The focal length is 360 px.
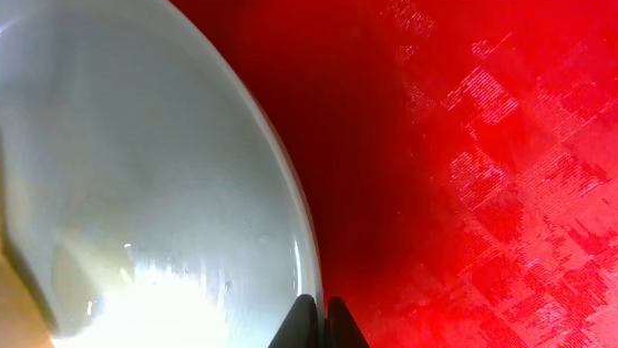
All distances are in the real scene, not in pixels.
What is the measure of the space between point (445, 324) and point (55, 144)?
0.15 meters

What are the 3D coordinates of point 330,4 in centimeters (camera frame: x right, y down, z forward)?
(0.6, -4.4, 9.3)

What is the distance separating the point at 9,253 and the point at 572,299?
0.684 feet

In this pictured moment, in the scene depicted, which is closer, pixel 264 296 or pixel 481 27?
pixel 481 27

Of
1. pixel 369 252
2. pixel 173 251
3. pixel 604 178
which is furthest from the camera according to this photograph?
pixel 173 251

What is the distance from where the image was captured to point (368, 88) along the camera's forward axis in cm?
9.4

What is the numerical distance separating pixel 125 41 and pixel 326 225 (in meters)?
0.09

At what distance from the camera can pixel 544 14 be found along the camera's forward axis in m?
0.08

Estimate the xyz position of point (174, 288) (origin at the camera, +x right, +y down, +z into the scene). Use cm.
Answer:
(-5.0, 4.3, 13.3)

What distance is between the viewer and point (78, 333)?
6.20 inches

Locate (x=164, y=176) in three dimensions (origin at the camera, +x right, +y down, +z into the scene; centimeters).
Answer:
(-4.9, 0.1, 12.5)

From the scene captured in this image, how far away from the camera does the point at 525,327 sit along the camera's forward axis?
3.62 inches

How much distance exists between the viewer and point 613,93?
75mm

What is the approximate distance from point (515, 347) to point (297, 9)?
0.11 metres

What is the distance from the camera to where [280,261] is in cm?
11.5

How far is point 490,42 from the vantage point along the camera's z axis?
82mm

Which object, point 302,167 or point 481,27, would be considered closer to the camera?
point 481,27

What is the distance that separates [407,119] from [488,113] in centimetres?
1.9

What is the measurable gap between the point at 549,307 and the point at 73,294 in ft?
0.57

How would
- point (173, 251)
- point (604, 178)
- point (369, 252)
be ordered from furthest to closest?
point (173, 251), point (369, 252), point (604, 178)

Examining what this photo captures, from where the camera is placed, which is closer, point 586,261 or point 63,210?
point 586,261

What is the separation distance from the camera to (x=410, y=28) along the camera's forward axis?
0.09 m

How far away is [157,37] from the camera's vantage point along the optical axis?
0.11 m
